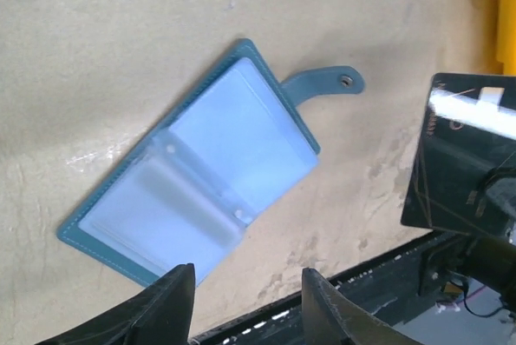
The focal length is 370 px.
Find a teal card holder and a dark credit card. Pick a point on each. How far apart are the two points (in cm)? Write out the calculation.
Teal card holder: at (229, 151), depth ≈ 23.6 cm
Dark credit card: at (489, 112), depth ≈ 17.2 cm
Offset in the image plane ≈ 12.8 cm
Depth offset = 23.6 − 17.2 = 6.4 cm
Distance = √(offset in the image plane² + depth offset²) = √(12.8² + 6.4²) = 14.3 cm
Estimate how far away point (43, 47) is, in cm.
17.1
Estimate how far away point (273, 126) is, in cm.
23.9
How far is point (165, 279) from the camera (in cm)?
12.2
